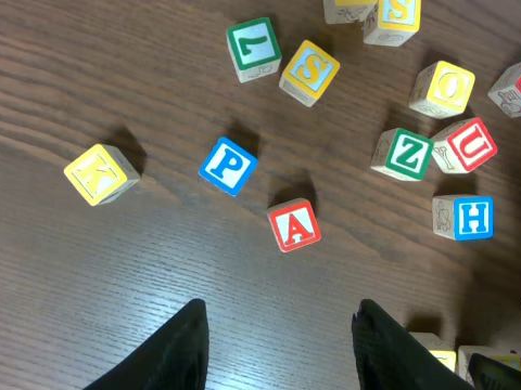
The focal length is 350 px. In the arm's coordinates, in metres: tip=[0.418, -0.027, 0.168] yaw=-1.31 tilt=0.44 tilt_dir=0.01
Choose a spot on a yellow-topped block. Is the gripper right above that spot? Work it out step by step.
Yellow-topped block: at (100, 173)
Going straight down, the gripper lands at: (250, 232)
Gap right in the picture: about -0.098 m
Gap up in the picture: about 0.043 m
Picture right, in the arm's axes = (cos(yaw), sin(yaw)) = (cos(-1.31), sin(-1.31)) = (0.258, -0.966)
Picture up, in the arm's axes = (-sin(yaw), cos(yaw)) = (0.966, 0.258)
Move = gap right * picture right + gap up * picture up = -0.098 * (0.258, -0.966) + 0.043 * (0.966, 0.258) = (0.016, 0.106) m
New position = tip + move = (0.418, -0.027) + (0.016, 0.106) = (0.434, 0.079) m
Distance to move = sqrt(0.016^2 + 0.106^2) = 0.107 m
Lined up (within 0.02 m)? 0.107 >= 0.02, so no
